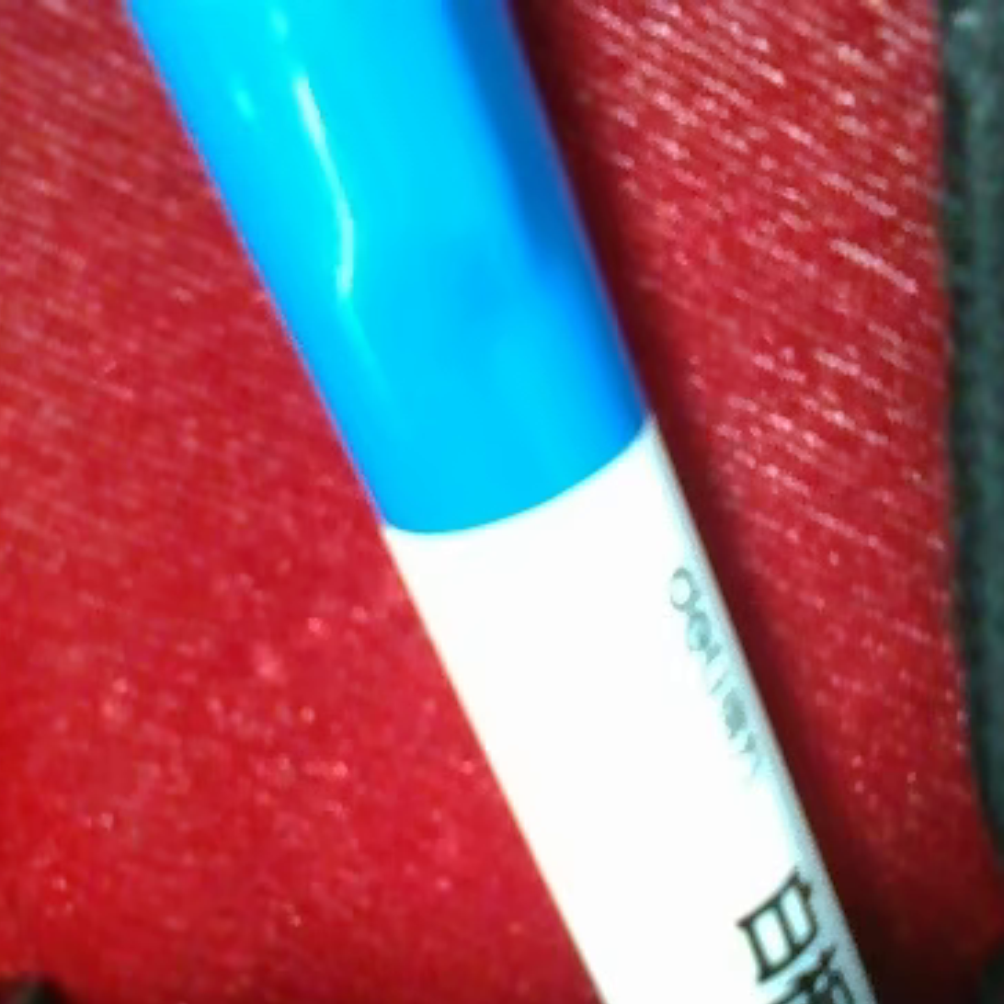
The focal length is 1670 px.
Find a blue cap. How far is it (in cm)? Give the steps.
Pixel: (370, 136)
Endpoints: (269, 283), (549, 146)
Apparent span = √((549 - 269)² + (283 - 146)²) = 312 px
True span ≈ 1.5 cm
Depth = focal length × true span / apparent span = 1670 × 1.5 / 312 = 8.0 cm
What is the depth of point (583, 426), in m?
0.09
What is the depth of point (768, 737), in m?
0.10
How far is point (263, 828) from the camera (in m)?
0.11
